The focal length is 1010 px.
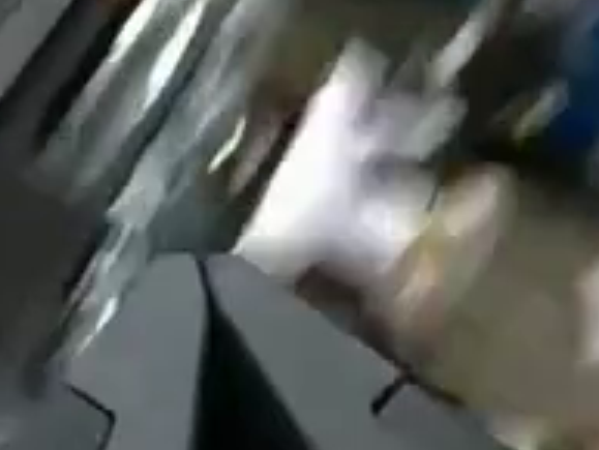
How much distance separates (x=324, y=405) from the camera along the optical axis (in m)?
0.075

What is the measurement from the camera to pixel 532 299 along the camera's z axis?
1.378ft

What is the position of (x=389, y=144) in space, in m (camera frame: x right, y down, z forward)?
(0.036, -0.035, 0.441)

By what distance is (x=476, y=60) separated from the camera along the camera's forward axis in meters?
3.552

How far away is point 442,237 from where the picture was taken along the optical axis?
43.5 cm

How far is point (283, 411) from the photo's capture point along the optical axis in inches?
2.99

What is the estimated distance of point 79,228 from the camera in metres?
4.332

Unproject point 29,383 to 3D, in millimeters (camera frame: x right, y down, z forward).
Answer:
(-1100, 645, 4051)

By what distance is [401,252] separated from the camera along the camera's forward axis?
44.1 cm

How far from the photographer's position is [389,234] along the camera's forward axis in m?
0.439

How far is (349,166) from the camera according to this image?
431 millimetres
